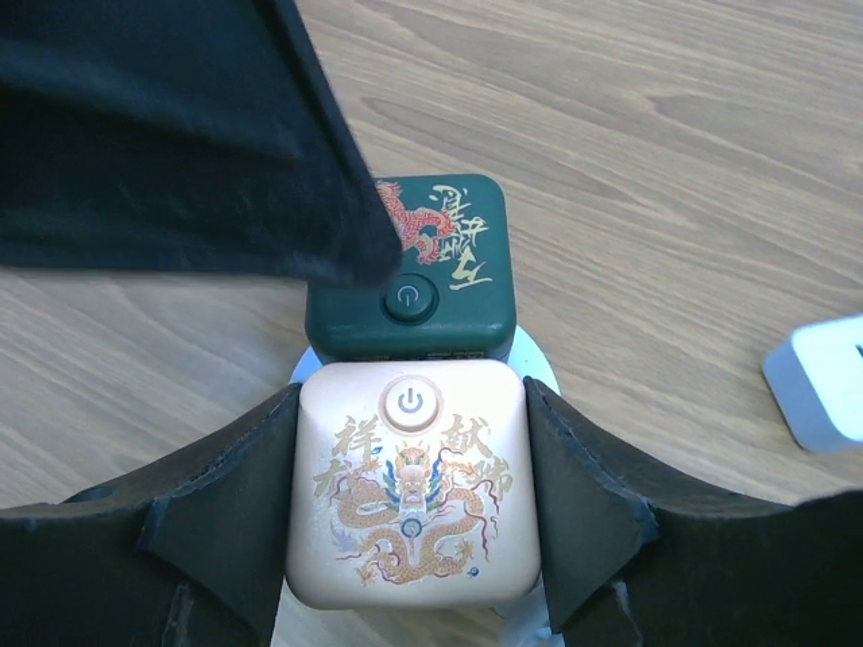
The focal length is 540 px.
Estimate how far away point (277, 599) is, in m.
0.119
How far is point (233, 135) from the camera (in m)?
0.085
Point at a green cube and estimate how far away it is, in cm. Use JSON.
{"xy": [448, 306], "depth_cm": 13.5}
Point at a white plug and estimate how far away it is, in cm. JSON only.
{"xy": [813, 374], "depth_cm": 19.0}
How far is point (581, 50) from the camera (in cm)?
30.2
